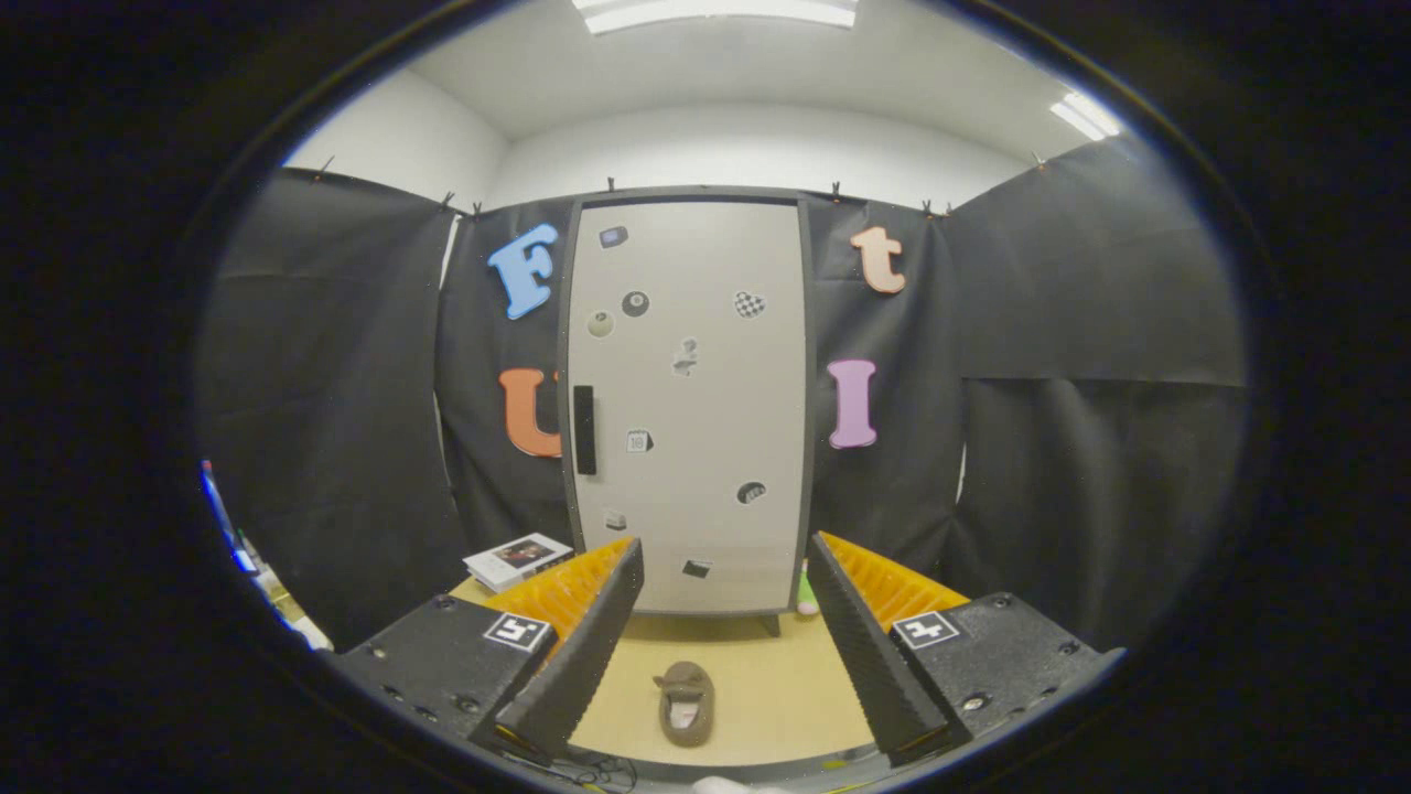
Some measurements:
Input: 0.9 metres of clearance, enough for the shoe cabinet? True or false?
Output: True.
Input: Please tell me the depth of the flat white box as seen from the camera.
Output: Around 0.703 metres.
Input: What's the length of the vector from the dark vertical handle @ x=584, y=429 to the flat white box @ x=519, y=560?
Output: Just about 0.520 metres.
